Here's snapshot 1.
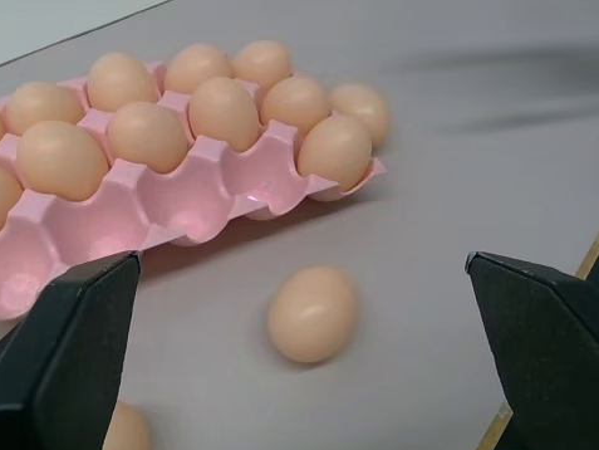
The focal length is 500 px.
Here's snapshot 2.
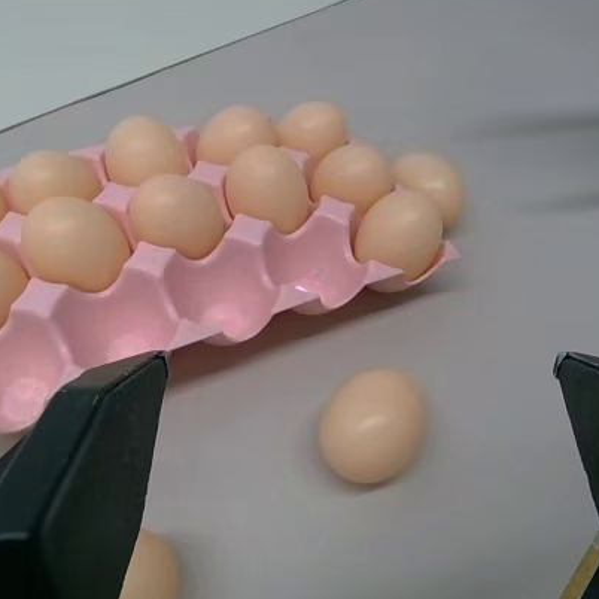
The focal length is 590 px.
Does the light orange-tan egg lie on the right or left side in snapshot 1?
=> Left
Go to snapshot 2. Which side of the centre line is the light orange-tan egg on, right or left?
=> Left
